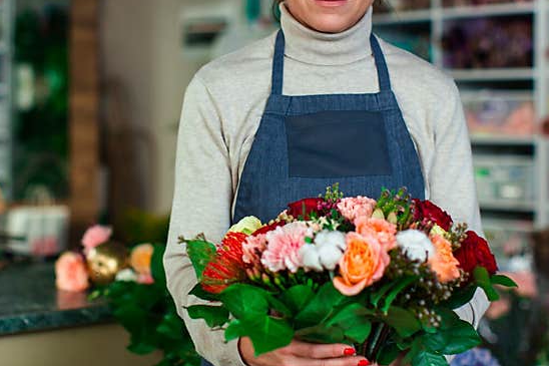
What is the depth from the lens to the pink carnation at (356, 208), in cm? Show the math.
Edge pixels: (336, 206), (375, 206)
Real size parallel to the image plane ≈ 5.2 cm
Size in pixels = 375 - 336 = 39 px
Focal length ≈ 1140 px
Distance = focal length × real size / size in pixels = 1140 × 5.2 / 39 = 152.0 cm
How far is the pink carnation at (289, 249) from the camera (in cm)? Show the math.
Edge pixels: (266, 235), (312, 235)
Real size parallel to the image plane ≈ 5.9 cm
Size in pixels = 312 - 266 = 46 px
Distance = focal length × real size / size in pixels = 1140 × 5.9 / 46 = 146.2 cm
